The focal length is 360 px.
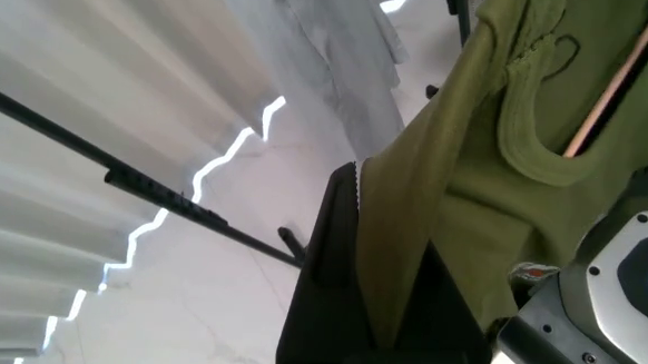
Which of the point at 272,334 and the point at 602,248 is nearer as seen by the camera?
the point at 602,248

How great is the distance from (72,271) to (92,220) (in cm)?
21.7

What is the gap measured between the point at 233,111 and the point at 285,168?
303mm

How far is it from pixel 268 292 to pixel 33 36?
98.7 cm

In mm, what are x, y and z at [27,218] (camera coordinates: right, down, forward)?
(-1005, 124, 1228)

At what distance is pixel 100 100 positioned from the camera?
116.6 centimetres

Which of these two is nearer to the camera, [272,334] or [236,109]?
[272,334]

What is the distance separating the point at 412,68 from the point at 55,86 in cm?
120.3

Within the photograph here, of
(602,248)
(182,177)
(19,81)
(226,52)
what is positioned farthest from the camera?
(182,177)

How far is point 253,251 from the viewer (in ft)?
4.27

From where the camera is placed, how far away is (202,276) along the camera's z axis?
1.34 meters

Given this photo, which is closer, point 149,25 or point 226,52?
point 149,25

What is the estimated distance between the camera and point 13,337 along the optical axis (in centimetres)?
141.3

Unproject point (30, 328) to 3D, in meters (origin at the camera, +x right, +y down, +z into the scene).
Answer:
(-1.176, 0.590, 1.449)

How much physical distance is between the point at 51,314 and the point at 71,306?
2.75 inches

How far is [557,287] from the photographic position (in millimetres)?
312

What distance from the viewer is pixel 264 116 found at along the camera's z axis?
1.55m

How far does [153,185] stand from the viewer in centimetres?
63.3

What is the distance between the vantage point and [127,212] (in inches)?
58.11

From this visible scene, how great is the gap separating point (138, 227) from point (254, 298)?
680 millimetres

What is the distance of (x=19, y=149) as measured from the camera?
110.4cm

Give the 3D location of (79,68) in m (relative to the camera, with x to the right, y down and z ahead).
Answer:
(-0.720, -0.336, 1.072)

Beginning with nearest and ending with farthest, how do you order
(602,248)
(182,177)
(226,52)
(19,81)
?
(602,248) → (19,81) → (226,52) → (182,177)
